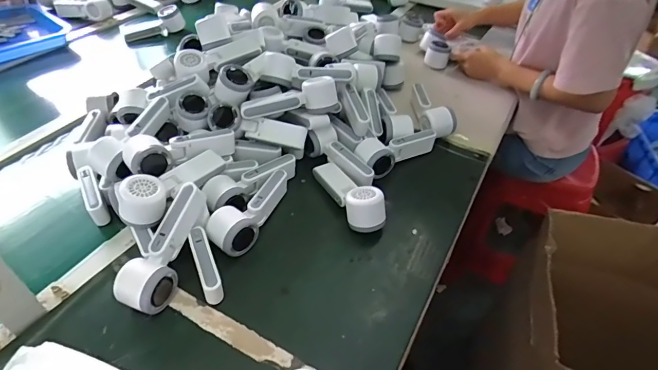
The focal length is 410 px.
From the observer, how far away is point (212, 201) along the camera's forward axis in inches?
23.78

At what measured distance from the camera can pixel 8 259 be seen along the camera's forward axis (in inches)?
21.55

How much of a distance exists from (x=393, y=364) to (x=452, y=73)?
0.768 m

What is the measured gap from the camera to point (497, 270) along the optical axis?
1.262m

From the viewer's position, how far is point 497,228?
167.4 centimetres

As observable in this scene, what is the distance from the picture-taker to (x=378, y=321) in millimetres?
524

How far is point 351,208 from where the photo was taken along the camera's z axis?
609 millimetres

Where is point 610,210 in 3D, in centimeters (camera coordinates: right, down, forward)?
(103.5, 9.3, 149.2)

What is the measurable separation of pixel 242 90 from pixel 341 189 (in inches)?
9.74

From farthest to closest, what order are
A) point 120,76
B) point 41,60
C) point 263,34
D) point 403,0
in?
1. point 120,76
2. point 403,0
3. point 41,60
4. point 263,34

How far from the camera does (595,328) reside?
1.087 meters

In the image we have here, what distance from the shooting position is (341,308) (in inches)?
21.26

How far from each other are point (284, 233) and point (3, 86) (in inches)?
36.05

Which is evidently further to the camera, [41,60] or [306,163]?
[41,60]

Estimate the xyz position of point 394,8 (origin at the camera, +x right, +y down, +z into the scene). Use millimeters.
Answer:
(205, -550, 1270)

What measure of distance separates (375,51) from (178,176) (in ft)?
1.696

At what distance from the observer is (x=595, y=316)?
3.507 ft

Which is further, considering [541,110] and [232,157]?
[541,110]

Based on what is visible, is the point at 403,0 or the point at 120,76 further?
the point at 120,76

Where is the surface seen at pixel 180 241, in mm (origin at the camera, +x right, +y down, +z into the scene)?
(-199, 76, 544)

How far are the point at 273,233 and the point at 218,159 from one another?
0.146 m

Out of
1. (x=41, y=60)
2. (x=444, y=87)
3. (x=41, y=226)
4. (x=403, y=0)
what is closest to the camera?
(x=41, y=226)

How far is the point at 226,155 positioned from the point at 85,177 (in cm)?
22.2
